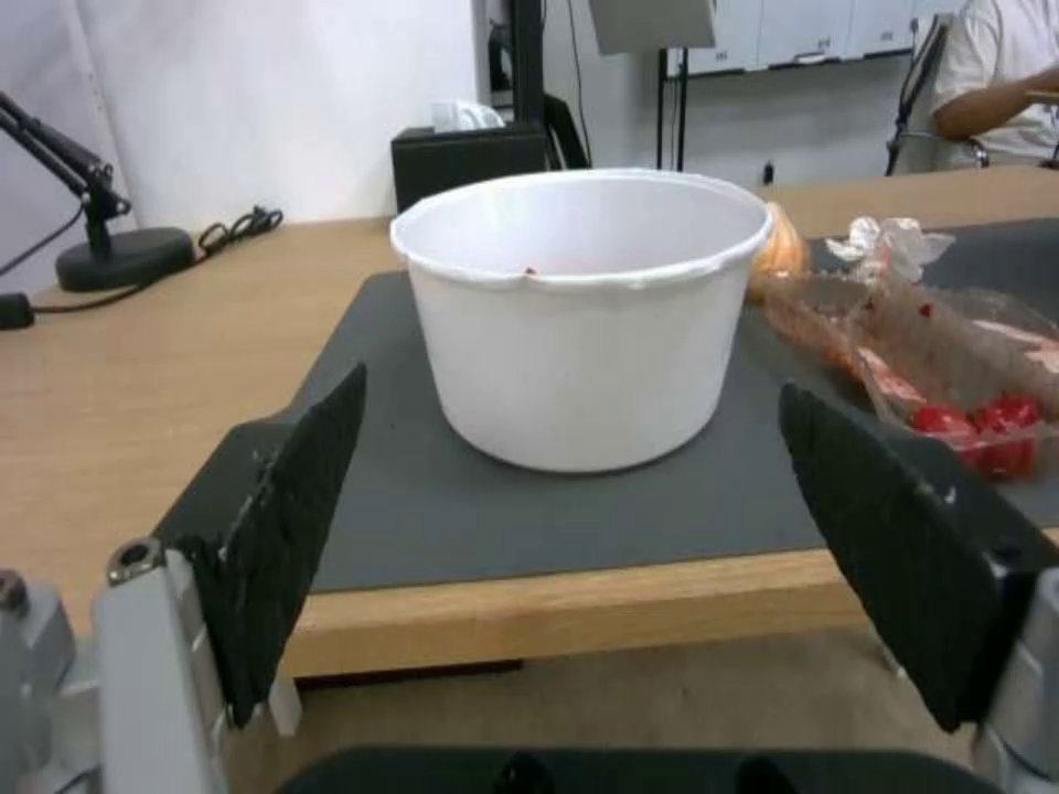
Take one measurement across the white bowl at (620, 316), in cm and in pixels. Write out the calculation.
Real size: about 17.3 cm
Endpoints: (425, 336), (740, 305)
Size in the image = sqrt((740 - 425)^2 + (336 - 305)^2) = 317 px
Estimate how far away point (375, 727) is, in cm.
112.3
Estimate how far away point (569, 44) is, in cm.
280.3
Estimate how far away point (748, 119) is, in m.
2.894
